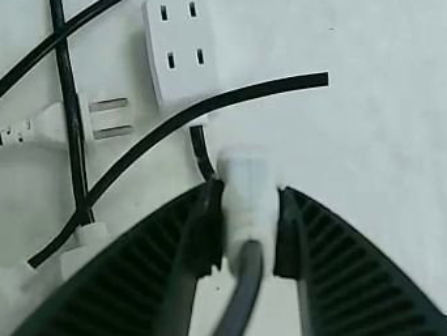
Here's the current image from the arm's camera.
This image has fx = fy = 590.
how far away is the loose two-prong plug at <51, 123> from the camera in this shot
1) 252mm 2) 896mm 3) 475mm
1
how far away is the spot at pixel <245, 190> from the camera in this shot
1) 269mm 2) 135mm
2
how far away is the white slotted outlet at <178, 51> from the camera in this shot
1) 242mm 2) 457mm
1
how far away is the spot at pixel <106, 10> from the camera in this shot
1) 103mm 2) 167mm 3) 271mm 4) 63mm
3
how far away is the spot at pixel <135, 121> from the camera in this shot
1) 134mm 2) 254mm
2
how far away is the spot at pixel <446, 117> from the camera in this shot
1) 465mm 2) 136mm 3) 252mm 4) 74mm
3
